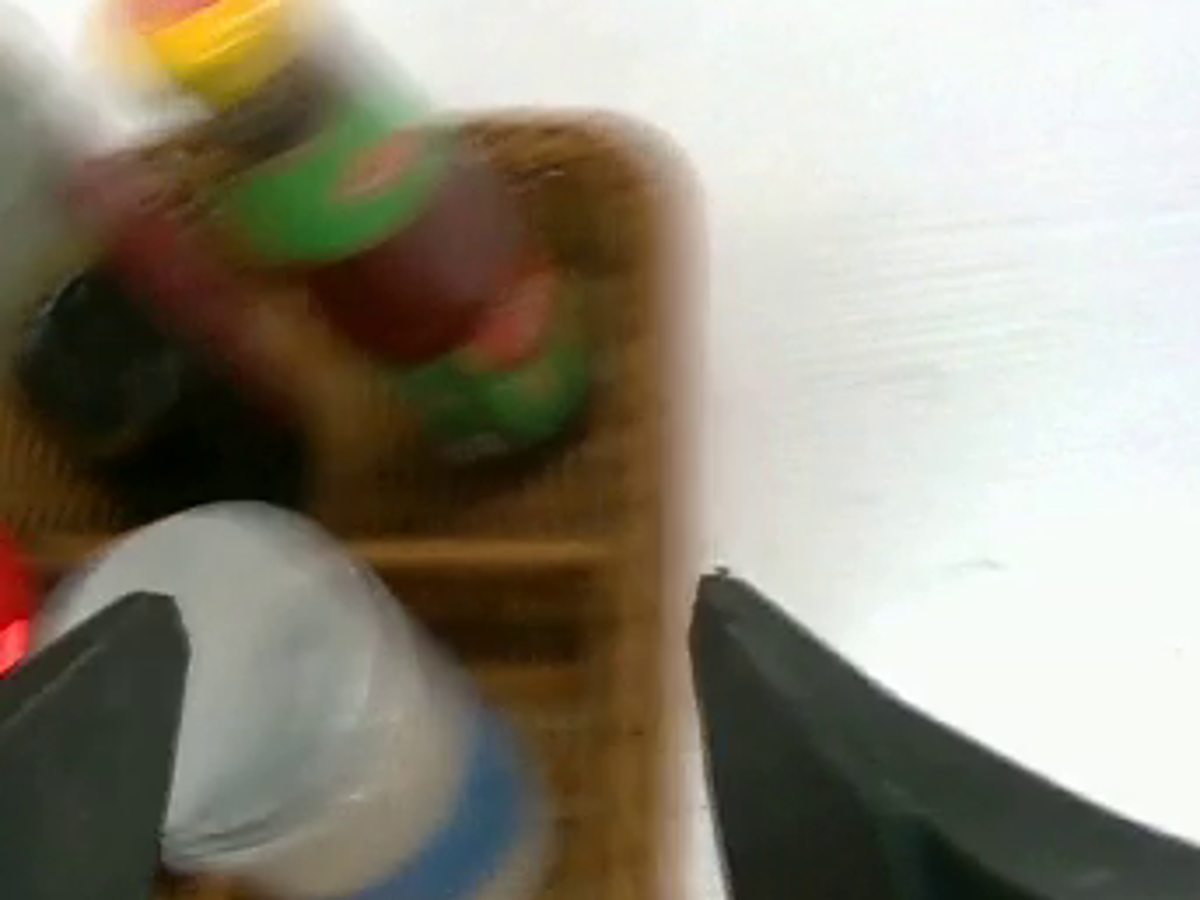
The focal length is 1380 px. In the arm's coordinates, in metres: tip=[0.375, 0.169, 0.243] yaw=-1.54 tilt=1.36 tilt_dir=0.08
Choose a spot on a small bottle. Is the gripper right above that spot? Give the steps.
Small bottle: at (362, 197)
Spot straight below the gripper: (652, 875)
Gap right in the image ≈ -0.035 m
Gap up in the image ≈ 0.116 m
Image right, in the arm's axes = (cos(yaw), sin(yaw)) = (cos(-1.54), sin(-1.54)) = (0.031, -1.000)
Image up, in the arm's axes = (-sin(yaw), cos(yaw)) = (1.000, 0.031)
Move = gap right × image right + gap up × image up = -0.035 × (0.031, -1.000) + 0.116 × (1.000, 0.031) = (0.115, 0.039) m
New position = tip + move = (0.375, 0.169) + (0.115, 0.039) = (0.490, 0.208) m
Length of the move = √(0.115² + 0.039²) = 0.121 m
Lined up (within 0.02 m)? 0.121 ≥ 0.02, so no
